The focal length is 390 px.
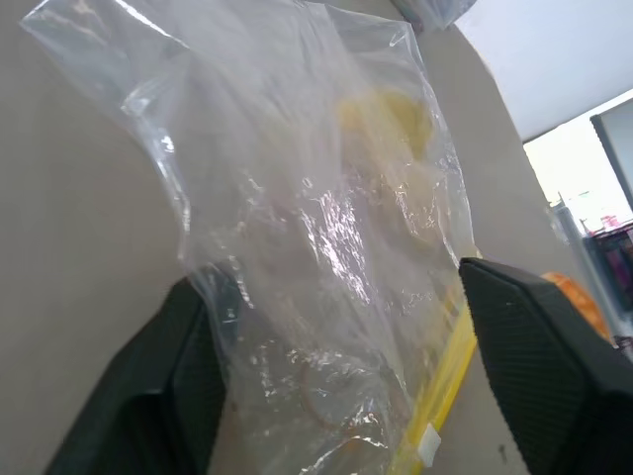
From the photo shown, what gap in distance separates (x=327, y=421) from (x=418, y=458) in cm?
3.8

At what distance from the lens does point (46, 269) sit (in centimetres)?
7.6

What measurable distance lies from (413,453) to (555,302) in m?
0.067

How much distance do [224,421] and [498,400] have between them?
0.189 feet

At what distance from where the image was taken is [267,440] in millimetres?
85

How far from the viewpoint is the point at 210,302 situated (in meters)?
0.079

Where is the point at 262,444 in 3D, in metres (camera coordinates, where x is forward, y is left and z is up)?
(0.084, 0.012, -0.045)

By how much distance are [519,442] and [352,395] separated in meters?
0.041

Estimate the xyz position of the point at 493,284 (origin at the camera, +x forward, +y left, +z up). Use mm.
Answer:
(85, -39, -10)

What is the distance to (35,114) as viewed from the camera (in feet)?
0.268

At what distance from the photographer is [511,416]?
7.7 cm

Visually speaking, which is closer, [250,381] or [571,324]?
[571,324]

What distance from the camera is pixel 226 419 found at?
0.269ft

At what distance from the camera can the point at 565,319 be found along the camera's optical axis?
6.7 centimetres

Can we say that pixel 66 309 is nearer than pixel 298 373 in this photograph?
Yes

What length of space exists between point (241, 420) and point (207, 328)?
0.024 meters

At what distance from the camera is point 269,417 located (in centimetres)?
8.7

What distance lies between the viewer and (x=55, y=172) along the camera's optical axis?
0.269 feet

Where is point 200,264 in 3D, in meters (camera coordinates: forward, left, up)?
(0.084, 0.025, -0.006)

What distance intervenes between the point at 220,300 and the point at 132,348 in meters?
0.020

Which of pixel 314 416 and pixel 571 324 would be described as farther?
pixel 314 416
